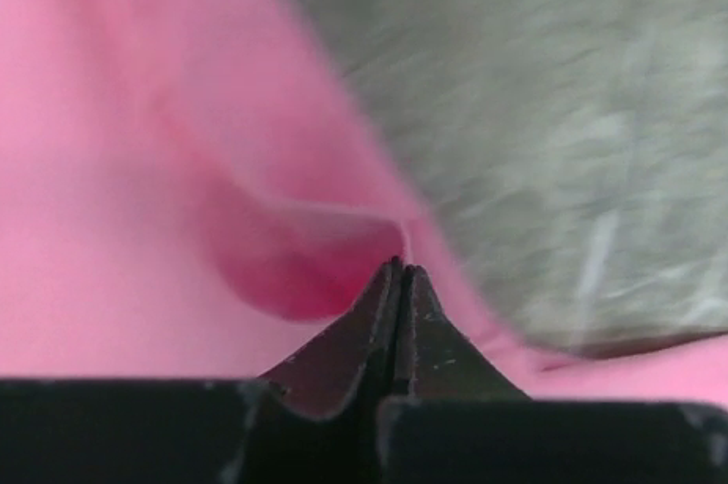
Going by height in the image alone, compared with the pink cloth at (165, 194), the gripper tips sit lower.
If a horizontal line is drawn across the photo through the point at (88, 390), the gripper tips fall above it.
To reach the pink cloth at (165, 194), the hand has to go left.
